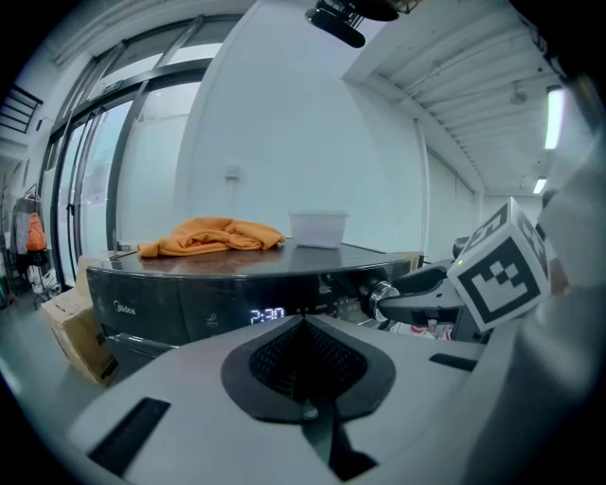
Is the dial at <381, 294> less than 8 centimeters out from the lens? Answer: no
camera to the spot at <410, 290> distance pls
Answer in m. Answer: 0.198 meters
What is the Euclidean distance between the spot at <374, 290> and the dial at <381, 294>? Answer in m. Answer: 0.012 meters
